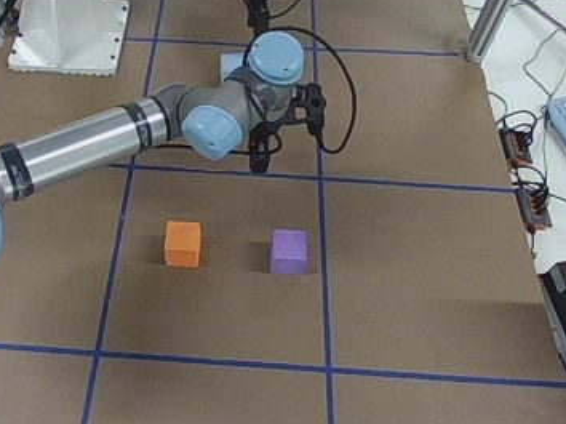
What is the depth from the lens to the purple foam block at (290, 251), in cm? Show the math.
Physical size: about 8.6 cm
Opposite edges: (290, 228), (290, 274)
Size in pixels = 274 - 228 = 46 px
Focal length: about 590 px
Distance from the camera = focal length * physical size / size in pixels = 590 * 8.6 / 46 = 110.3 cm
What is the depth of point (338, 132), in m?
1.310
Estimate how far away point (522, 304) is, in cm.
107.0
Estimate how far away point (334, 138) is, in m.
1.303
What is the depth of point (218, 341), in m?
1.030
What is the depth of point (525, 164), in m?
1.376
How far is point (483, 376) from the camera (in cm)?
99.8
